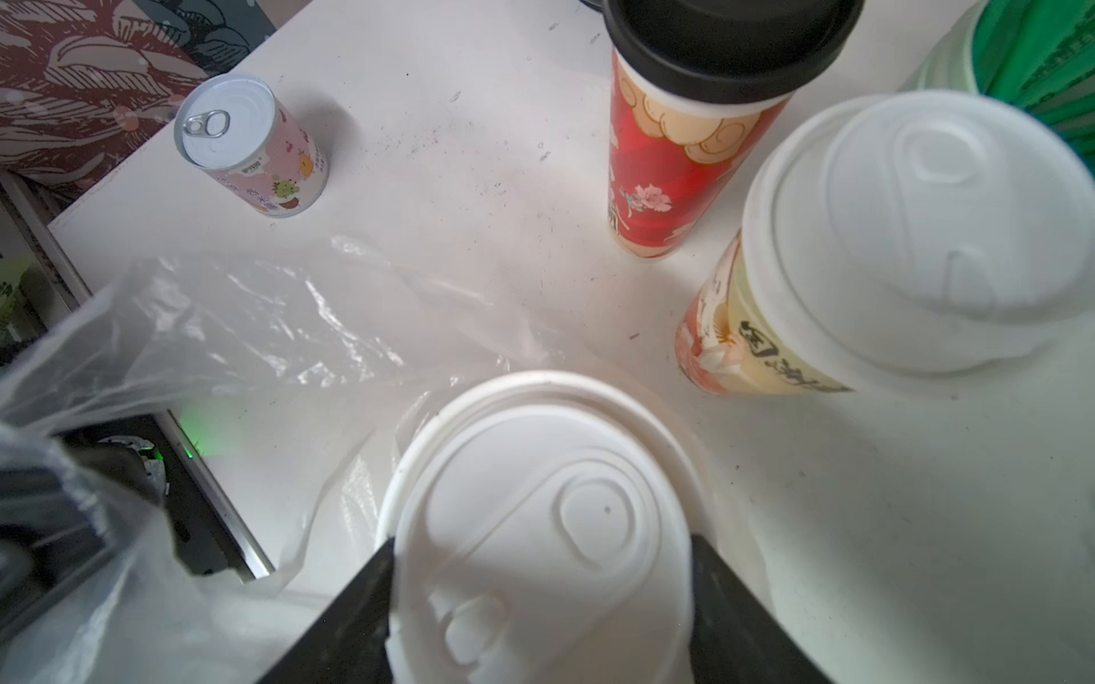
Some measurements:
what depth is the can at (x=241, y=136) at approx. 10.6 in
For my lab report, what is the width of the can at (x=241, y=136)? approx. 2.7 in
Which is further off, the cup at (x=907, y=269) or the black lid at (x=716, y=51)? the black lid
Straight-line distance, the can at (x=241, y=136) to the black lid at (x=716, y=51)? approx. 12.2 in
